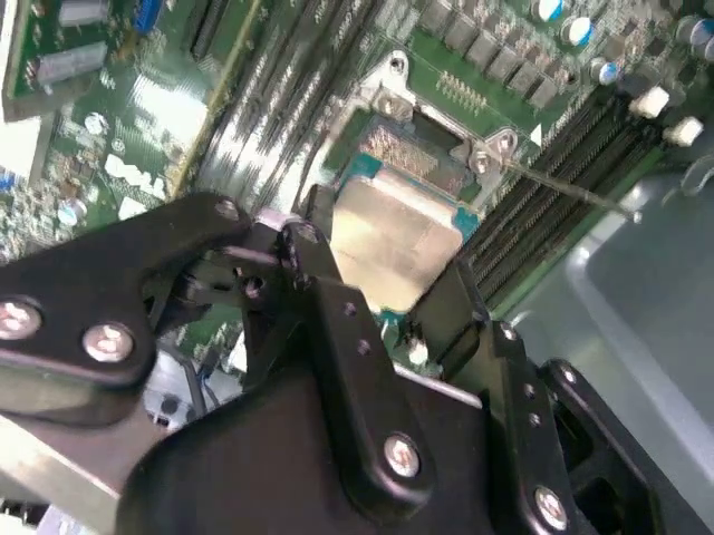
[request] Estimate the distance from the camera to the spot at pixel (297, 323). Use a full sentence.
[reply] The spot at pixel (297, 323) is at a depth of 8.9 cm.
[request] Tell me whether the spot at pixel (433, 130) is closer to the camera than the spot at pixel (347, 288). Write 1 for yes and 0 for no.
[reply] 0
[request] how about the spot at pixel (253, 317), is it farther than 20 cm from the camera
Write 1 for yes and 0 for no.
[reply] 0
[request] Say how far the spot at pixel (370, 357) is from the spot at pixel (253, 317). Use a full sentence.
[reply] In the real scene, the spot at pixel (370, 357) and the spot at pixel (253, 317) are separated by 4.2 cm, point to point.
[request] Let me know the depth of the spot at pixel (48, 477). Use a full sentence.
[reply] Relative to the camera, the spot at pixel (48, 477) sits at a depth of 5.5 cm.
